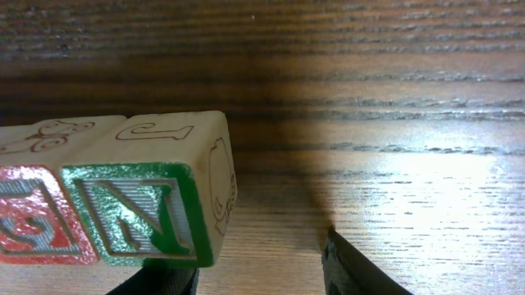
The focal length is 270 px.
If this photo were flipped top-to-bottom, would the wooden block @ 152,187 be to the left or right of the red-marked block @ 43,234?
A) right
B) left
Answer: A
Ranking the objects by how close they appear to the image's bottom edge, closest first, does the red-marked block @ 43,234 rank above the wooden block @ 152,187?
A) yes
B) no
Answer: A
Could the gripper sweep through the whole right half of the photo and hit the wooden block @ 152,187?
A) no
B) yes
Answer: A
